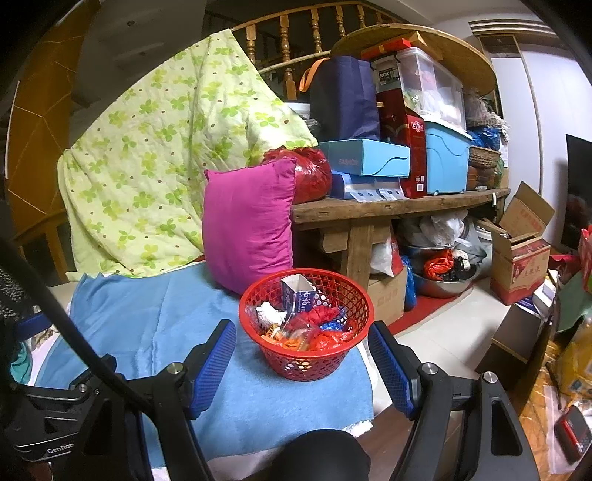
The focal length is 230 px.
| the magenta pillow at x=248, y=221 range from camera | 0.504 m |
| greater camera distance (the green flowered quilt at x=155, y=155, the steel bowl at x=444, y=285) | the steel bowl |
| farther-by the spot at x=441, y=308 vs the wooden bench at x=400, y=207 | 0.421 m |
| direct distance the steel bowl at x=444, y=285–the magenta pillow at x=248, y=221 | 1.135 m |
| the spot at x=309, y=400 distance to camera | 0.365 m |
